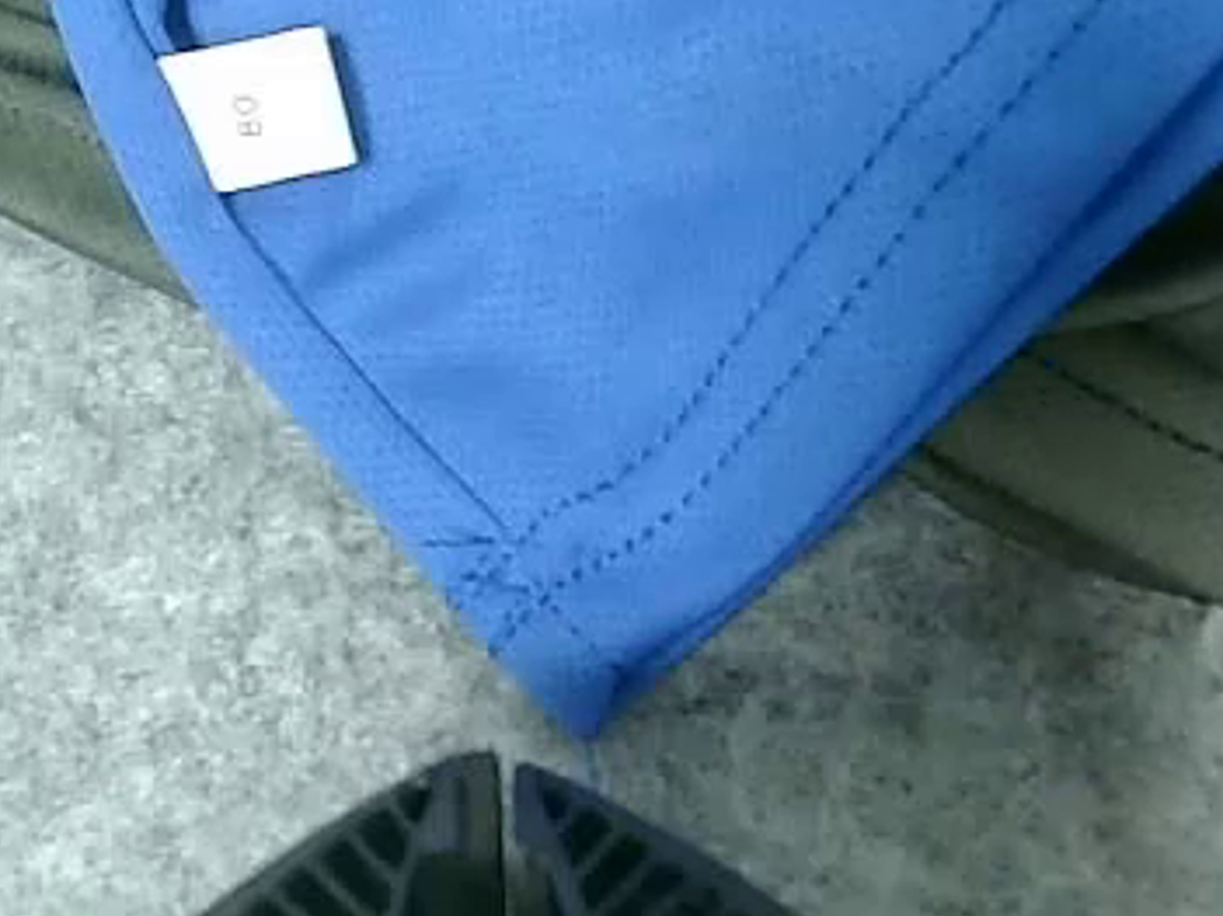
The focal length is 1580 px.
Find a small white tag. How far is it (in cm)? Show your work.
Position in the image: (259, 109)
Endpoints: (189, 127), (342, 92)
Size in pixels = √((342 - 189)² + (127 - 92)²) = 157 px
Actual size ≈ 1.5 cm
Distance = focal length × actual size / size in pixels = 1580 × 1.5 / 157 = 15.1 cm
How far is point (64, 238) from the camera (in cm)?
18.1
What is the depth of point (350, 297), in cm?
14.9
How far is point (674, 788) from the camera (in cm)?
16.2
